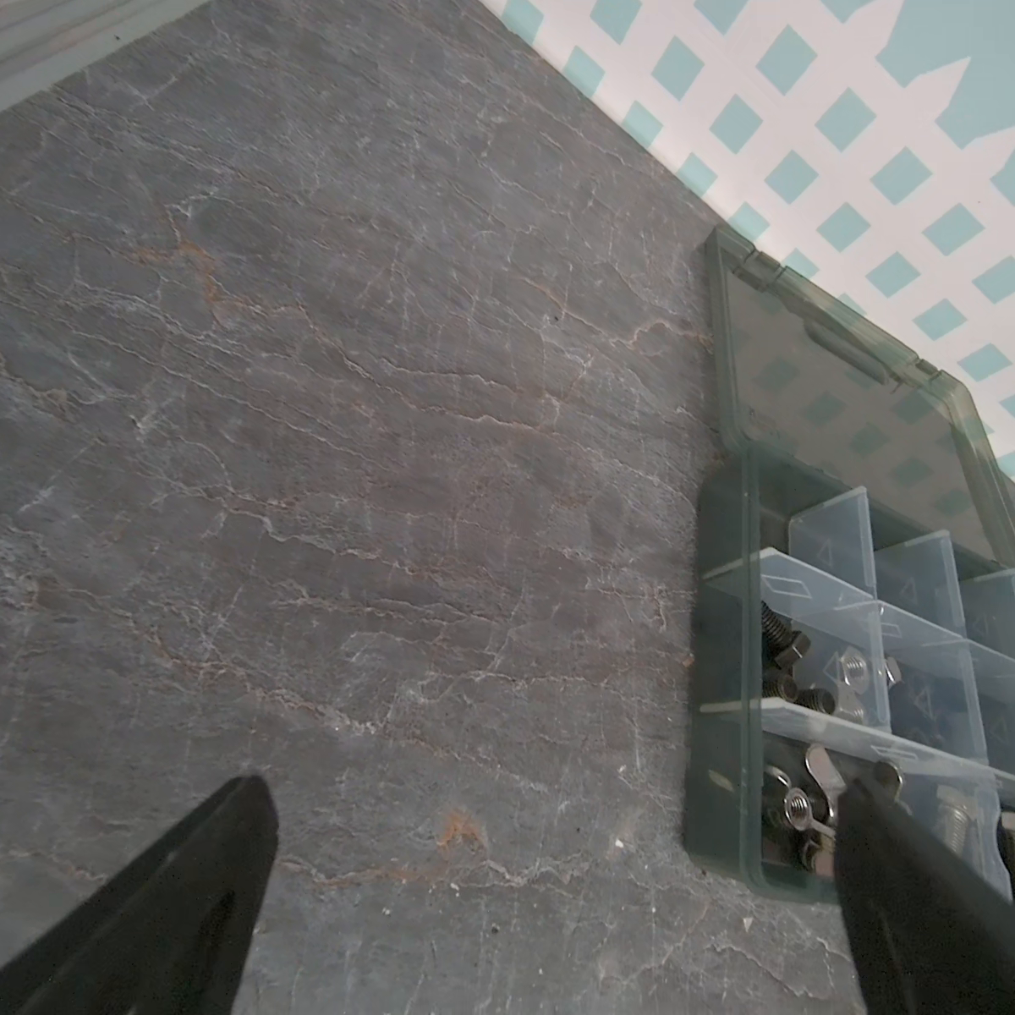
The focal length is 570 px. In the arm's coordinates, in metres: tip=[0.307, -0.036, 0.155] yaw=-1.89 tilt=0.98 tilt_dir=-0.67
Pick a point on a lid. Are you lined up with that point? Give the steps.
Lid: at (826, 392)
Going straight down, the gripper lands at: (362, 790)
Error right in the picture ~ 0.314 m
Error up in the picture ~ 0.250 m
Picture right, in the arm's axes = (cos(yaw), sin(yaw)) = (cos(-1.89), sin(-1.89)) = (-0.314, -0.949)
Picture up, in the arm's axes = (-sin(yaw), cos(yaw)) = (0.949, -0.314)
Move = error right * picture right + error up * picture up = 0.314 * (-0.314, -0.949) + 0.250 * (0.949, -0.314) = (0.139, -0.376) m
Target = tip + move = (0.307, -0.036) + (0.139, -0.376) = (0.446, -0.412) m
Length of the move = sqrt(0.139**2 + (-0.376)**2) = 0.401 m
Lined up (within 0.02 m)? 0.401 >= 0.02, so no
